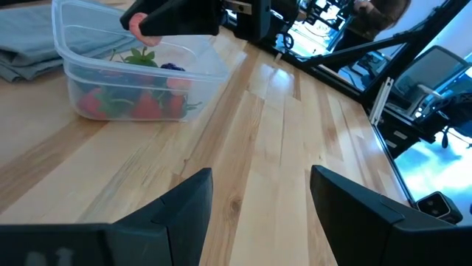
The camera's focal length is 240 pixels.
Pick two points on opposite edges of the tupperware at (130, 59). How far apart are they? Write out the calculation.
Actual size ~ 17.2 cm
Edges: (63, 59), (224, 61)
Size in pixels = sqrt((224 - 63)**2 + (61 - 59)**2) = 161 px
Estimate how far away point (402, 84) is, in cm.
254.9
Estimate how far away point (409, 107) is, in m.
2.350
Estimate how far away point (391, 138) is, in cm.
79.0
